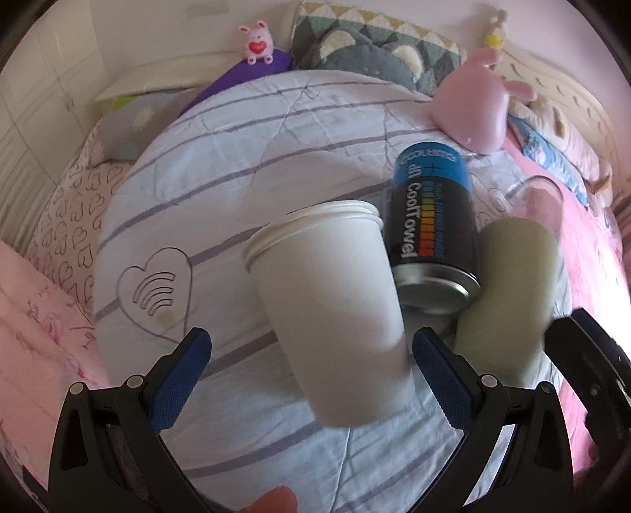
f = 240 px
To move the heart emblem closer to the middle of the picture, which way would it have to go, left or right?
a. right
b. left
a. right
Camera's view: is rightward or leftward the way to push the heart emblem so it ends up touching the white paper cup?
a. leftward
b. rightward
b. rightward
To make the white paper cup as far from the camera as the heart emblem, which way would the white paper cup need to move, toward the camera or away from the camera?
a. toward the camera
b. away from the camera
b. away from the camera
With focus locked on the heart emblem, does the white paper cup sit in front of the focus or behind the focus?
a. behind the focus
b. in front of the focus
b. in front of the focus
